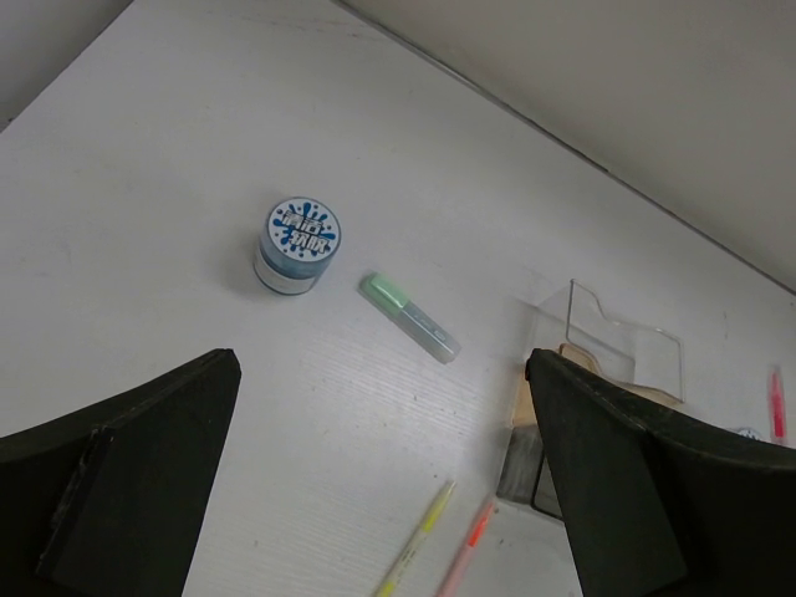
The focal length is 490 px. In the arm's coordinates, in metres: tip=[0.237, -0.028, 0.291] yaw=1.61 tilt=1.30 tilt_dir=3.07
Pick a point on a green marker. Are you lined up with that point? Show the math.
Green marker: at (386, 295)
Spot straight below the gripper: (261, 451)
Offset right in the picture ≈ 0.102 m
Offset up in the picture ≈ 0.147 m
Picture right, in the arm's axes = (cos(yaw), sin(yaw)) = (cos(1.61), sin(1.61)) = (-0.039, 0.999)
Picture up, in the arm's axes = (-sin(yaw), cos(yaw)) = (-0.999, -0.039)
Move = offset right × picture right + offset up × picture up = 0.102 × (-0.039, 0.999) + 0.147 × (-0.999, -0.039) = (-0.151, 0.096) m
New position = tip + move = (0.237, -0.028) + (-0.151, 0.096) = (0.086, 0.068) m
Distance to move = √((-0.151)² + 0.096²) = 0.179 m
Lined up (within 0.02 m)? 0.179 ≥ 0.02, so no
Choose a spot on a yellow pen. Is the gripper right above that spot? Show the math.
Yellow pen: at (424, 529)
Spot straight below the gripper: (261, 451)
Offset right in the picture ≈ 0.146 m
Offset up in the picture ≈ -0.062 m
Picture right, in the arm's axes = (cos(yaw), sin(yaw)) = (cos(1.61), sin(1.61)) = (-0.039, 0.999)
Picture up, in the arm's axes = (-sin(yaw), cos(yaw)) = (-0.999, -0.039)
Move = offset right × picture right + offset up × picture up = 0.146 × (-0.039, 0.999) + (-0.062) × (-0.999, -0.039) = (0.056, 0.148) m
New position = tip + move = (0.237, -0.028) + (0.056, 0.148) = (0.293, 0.120) m
Distance to move = √(0.056² + 0.148²) = 0.158 m
Lined up (within 0.02 m)? 0.158 ≥ 0.02, so no
